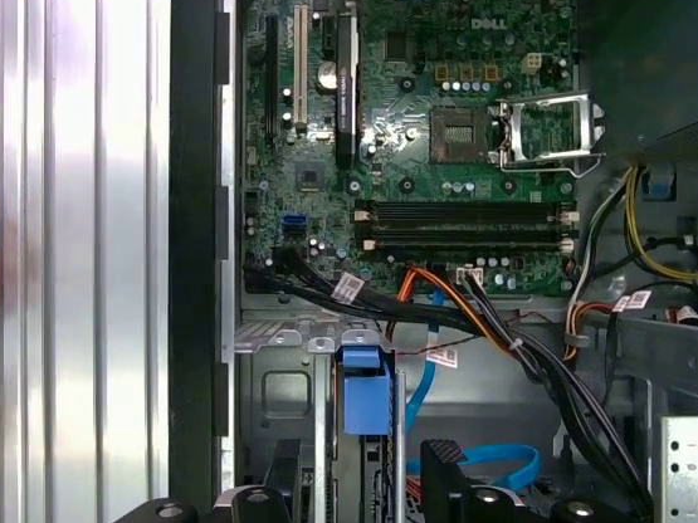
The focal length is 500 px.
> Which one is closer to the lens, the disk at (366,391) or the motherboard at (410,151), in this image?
the disk
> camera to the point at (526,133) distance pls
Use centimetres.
37.4 cm
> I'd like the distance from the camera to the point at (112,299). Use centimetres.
37.8 cm
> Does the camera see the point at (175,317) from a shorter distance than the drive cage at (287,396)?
yes
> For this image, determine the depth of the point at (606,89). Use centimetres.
34.7 cm
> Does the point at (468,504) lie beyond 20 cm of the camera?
no
